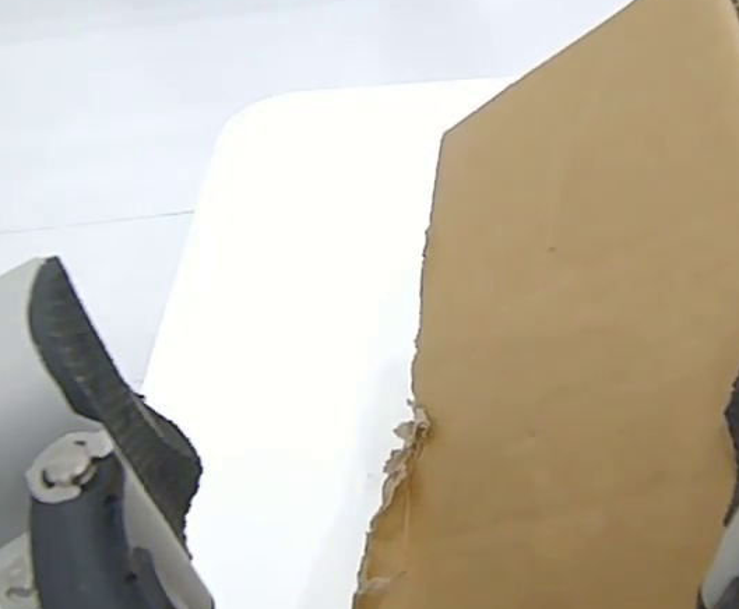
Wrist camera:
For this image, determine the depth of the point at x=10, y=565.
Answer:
Approx. 8.5 cm.
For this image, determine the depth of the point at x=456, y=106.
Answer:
Approx. 42.6 cm.
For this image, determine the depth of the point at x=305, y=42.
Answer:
Approx. 186.1 cm.
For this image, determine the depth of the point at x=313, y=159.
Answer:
Approx. 41.5 cm.
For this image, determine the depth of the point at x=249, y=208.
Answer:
Approx. 39.6 cm.
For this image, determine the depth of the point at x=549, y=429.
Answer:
Approx. 13.6 cm.
